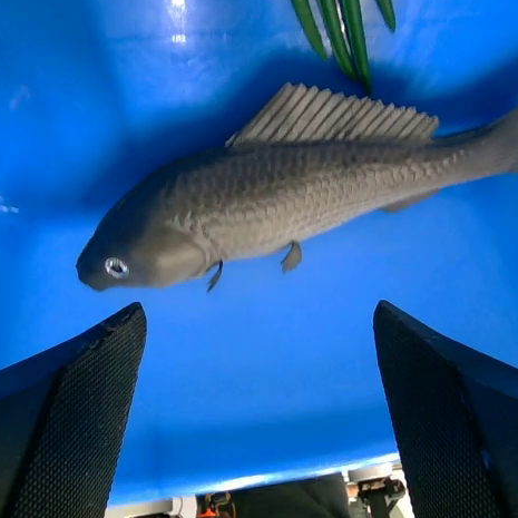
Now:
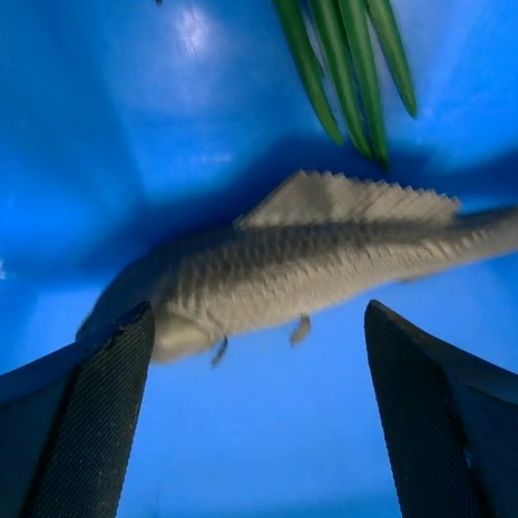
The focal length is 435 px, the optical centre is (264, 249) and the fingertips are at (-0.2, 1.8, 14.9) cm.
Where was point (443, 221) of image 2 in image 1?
[424, 139]
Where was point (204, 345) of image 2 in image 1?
[200, 268]
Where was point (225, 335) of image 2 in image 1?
[220, 258]
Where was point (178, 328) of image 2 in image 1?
[175, 245]
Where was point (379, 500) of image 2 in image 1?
[370, 416]
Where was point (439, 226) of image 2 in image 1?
[420, 145]
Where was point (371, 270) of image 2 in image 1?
[357, 191]
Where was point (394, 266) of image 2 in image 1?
[379, 188]
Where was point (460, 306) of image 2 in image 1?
[442, 235]
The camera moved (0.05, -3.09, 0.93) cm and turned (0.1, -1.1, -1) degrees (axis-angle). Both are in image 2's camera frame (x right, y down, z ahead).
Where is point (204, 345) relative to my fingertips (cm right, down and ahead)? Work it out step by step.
Same point in image 1: (200, 268)
Lens distortion: small
Corrected for the turn = (200, 268) rotated by (-0.1, 1.1, 1) degrees = (208, 268)
Disparity in y = 268 - 345 = -77 px
Pixels from centre = 268 - 249 = 19 px
Depth = (focal length * move down - pixels from centre * move ahead) / disparity = (435 * (-3.09) - 19 * 0.93) / (-77) = (-1344.15 - 17.67) / (-77) = -1361.82 / (-77) = 17.7 cm
Right of the camera = (x - centre x) * depth / focal length = (204 - 264) * 17.7 / 435 = -2.4 cm
Down from the camera = (y - centre y) * depth / focal length = (345 - 249) * 17.7 / 435 = 3.9 cm
Offset = (right, down, depth) - fingertips = (-2.4, 3.9, 17.7) - (-0.2, 1.8, 14.9) = (-2.2, 2.1, 2.8) cm
Between the fingers? no
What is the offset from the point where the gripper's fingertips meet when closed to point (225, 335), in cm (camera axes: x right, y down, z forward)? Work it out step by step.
Same point in image 1: (220, 258)
Lens distortion: small
Corrected for the turn = (220, 258) rotated by (-0.1, 1.1, 1) degrees = (228, 258)
Disparity in y = 258 - 335 = -77 px
Pixels from centre = 258 - 249 = 9 px
Depth = (focal length * move down - pixels from centre * move ahead) / disparity = (435 * (-3.09) - 9 * 0.93) / (-77) = (-1344.15 - 8.37) / (-77) = -1352.52 / (-77) = 17.6 cm
Right of the camera = (x - centre x) * depth / focal length = (225 - 264) * 17.6 / 435 = -1.6 cm
Down from the camera = (y - centre y) * depth / focal length = (335 - 249) * 17.6 / 435 = 3.5 cm
Offset = (right, down, depth) - fingertips = (-1.6, 3.5, 17.6) - (-0.2, 1.8, 14.9) = (-1.4, 1.7, 2.7) cm
Between the fingers? no
